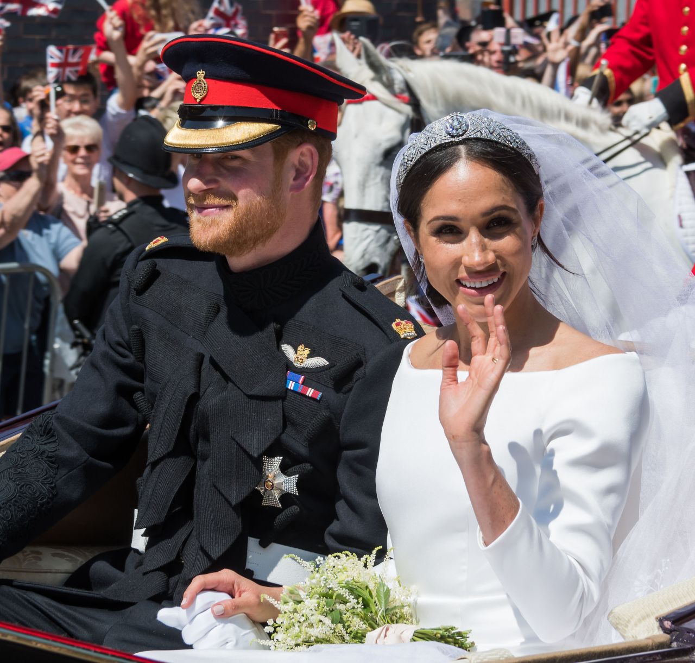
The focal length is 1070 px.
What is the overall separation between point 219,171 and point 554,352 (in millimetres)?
930

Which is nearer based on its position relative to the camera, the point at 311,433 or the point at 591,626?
the point at 591,626

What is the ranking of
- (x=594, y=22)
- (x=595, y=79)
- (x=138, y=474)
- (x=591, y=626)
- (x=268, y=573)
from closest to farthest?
(x=591, y=626) < (x=268, y=573) < (x=138, y=474) < (x=595, y=79) < (x=594, y=22)

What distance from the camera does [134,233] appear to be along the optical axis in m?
4.82

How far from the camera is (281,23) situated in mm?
9469

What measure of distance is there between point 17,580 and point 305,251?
3.51 ft

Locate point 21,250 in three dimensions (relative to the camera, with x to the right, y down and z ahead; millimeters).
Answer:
(-1624, -404, 5332)

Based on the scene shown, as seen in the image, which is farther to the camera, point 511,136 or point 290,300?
point 290,300

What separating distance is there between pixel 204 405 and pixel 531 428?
0.82 meters

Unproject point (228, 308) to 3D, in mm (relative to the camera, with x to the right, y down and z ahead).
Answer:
(-292, -58, 2633)

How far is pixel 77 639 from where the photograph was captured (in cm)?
232

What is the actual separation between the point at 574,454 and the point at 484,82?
385cm

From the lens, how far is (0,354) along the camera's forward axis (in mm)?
5238

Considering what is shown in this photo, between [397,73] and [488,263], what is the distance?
3819mm

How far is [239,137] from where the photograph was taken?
2.47 m

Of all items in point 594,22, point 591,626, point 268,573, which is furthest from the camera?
point 594,22

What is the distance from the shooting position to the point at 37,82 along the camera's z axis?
22.2 feet

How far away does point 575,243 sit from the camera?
8.52ft

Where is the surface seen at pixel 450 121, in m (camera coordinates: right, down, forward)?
(0.21, -0.43, 2.17)

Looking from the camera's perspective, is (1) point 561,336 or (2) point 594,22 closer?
(1) point 561,336

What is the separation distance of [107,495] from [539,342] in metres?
1.40

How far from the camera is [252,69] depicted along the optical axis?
8.28 feet

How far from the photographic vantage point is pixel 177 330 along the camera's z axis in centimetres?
262
